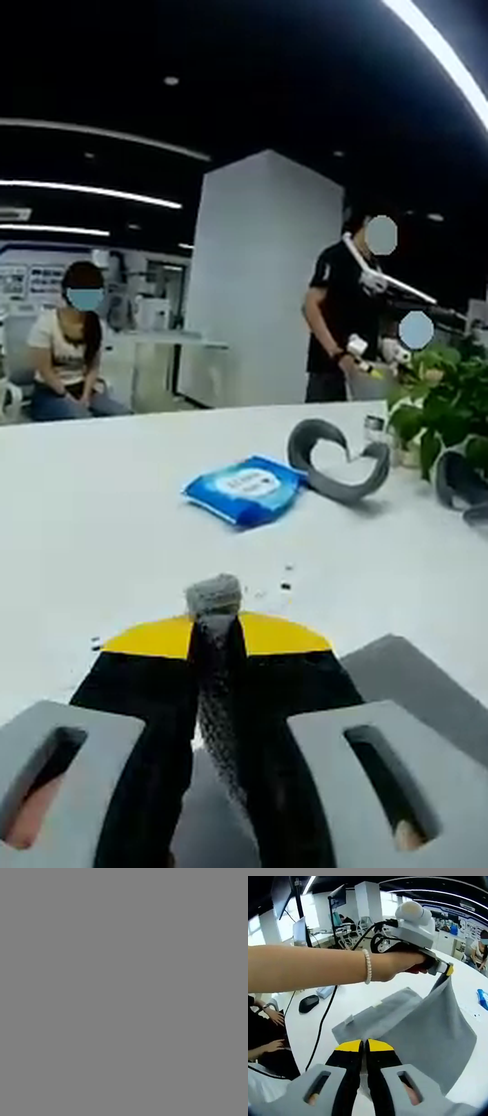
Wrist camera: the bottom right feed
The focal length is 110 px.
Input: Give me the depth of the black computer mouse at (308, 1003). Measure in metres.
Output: 0.369m
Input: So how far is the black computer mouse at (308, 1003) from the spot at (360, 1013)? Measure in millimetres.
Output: 208mm
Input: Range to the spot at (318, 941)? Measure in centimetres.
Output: 159.5cm
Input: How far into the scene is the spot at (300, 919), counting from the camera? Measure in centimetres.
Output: 41.6cm
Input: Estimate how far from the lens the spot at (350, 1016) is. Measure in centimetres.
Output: 30.8cm
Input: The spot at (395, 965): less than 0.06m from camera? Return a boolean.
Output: False
